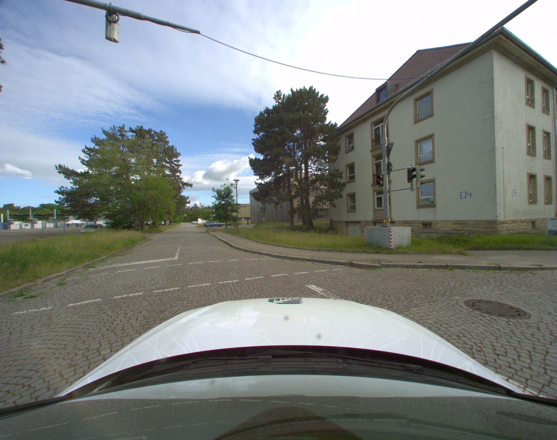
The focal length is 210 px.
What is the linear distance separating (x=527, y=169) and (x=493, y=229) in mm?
6173

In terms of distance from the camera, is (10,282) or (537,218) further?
(537,218)

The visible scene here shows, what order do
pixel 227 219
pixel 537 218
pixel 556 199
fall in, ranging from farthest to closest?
pixel 227 219
pixel 556 199
pixel 537 218

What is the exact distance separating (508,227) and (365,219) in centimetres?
1076

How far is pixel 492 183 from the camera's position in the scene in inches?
517

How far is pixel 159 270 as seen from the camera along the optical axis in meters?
6.53

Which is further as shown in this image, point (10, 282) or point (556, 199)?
point (556, 199)

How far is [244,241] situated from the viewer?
1445 centimetres

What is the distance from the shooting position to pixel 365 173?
22311 millimetres

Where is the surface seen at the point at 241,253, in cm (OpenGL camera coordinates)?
(-198, -166, -1000)

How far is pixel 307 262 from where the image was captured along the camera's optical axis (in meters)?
7.98

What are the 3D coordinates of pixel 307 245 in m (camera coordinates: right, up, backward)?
(1.28, -1.37, -10.68)

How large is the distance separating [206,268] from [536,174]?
23317mm

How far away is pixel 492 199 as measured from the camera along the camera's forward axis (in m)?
13.1

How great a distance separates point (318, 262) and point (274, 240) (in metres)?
5.20

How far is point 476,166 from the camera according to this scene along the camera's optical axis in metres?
13.8

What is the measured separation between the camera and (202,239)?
18205mm

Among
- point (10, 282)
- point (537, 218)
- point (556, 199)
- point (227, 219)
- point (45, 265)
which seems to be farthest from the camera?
point (227, 219)

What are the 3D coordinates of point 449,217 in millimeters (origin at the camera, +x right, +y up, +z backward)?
(12272, 128, -15290)

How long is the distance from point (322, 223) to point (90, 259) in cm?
3137

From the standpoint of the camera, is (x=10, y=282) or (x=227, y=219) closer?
(x=10, y=282)

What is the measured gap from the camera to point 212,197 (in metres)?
32.1

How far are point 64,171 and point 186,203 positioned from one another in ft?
109
